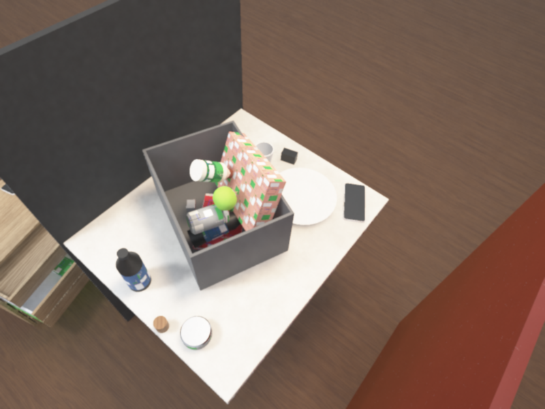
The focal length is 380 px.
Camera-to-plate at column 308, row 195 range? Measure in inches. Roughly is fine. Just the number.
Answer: 53
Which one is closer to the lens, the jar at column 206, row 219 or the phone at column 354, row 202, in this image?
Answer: jar
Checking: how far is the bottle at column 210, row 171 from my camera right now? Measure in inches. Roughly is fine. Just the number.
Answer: 43
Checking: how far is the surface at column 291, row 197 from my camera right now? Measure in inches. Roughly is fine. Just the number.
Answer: 52
